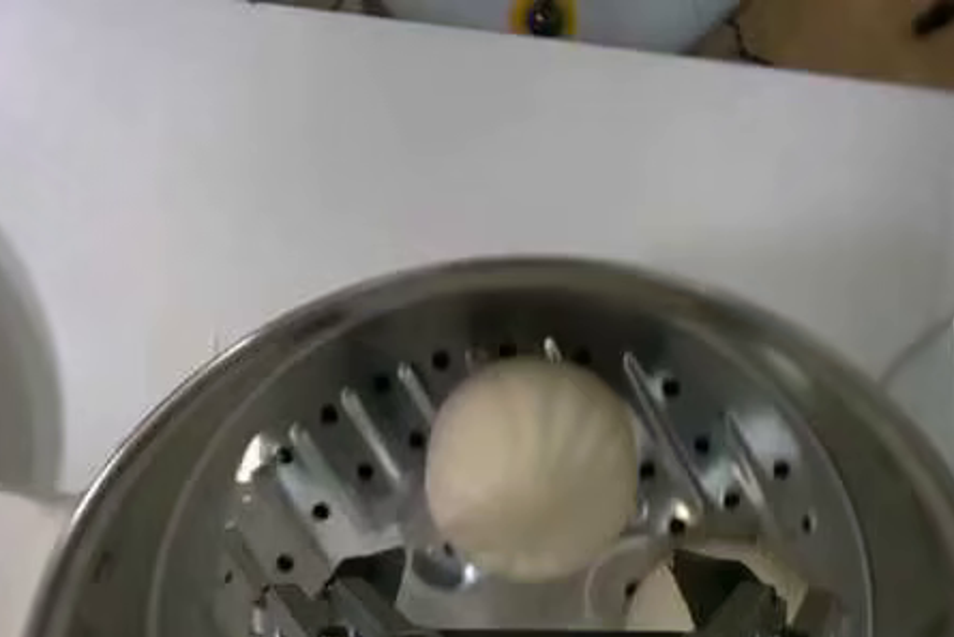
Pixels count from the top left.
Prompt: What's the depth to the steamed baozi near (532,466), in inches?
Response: 8.7 in, roughly.

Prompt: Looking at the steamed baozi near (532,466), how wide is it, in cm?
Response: Roughly 7.2 cm.

